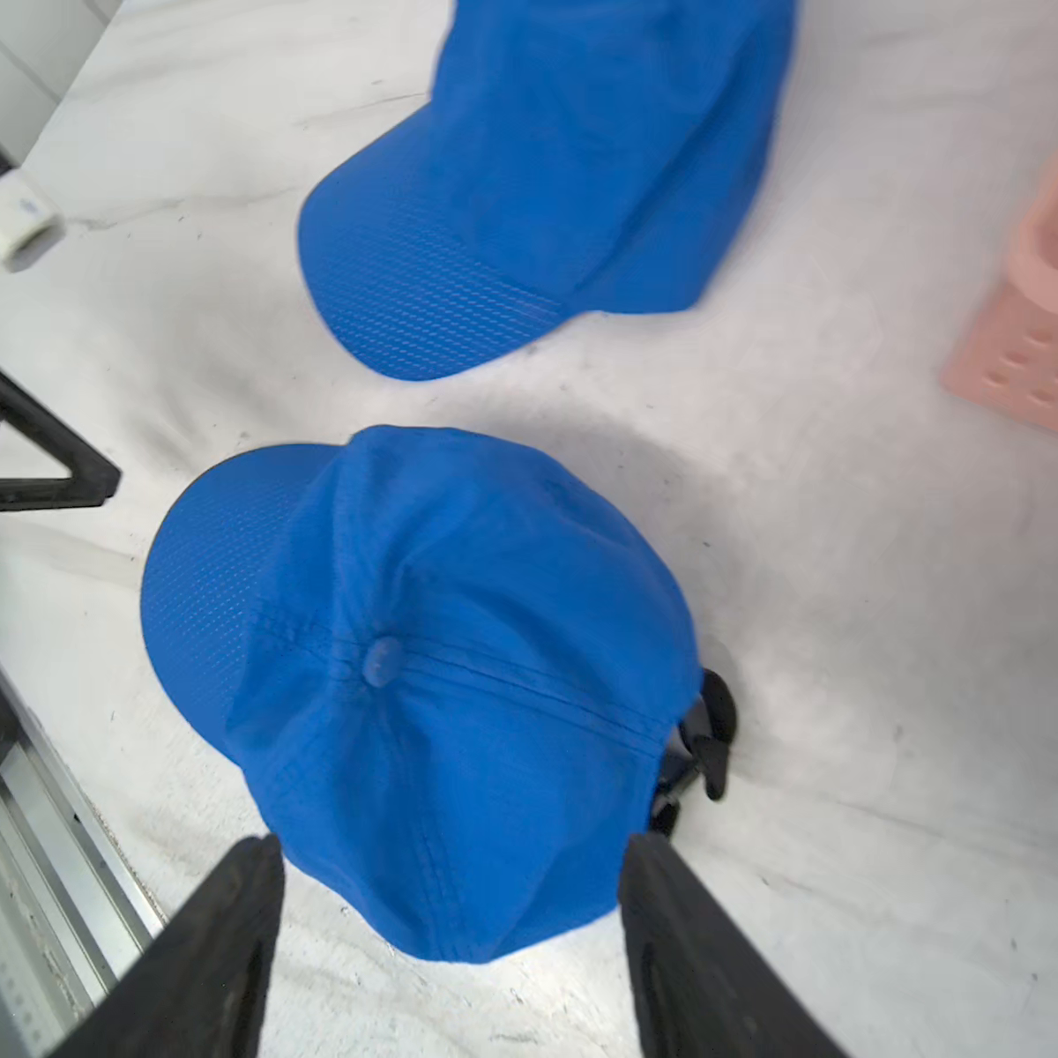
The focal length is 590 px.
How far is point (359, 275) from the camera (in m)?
0.319
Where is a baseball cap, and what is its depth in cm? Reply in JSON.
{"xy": [558, 192], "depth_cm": 25.1}
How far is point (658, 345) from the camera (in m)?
0.282
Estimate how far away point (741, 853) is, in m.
0.227
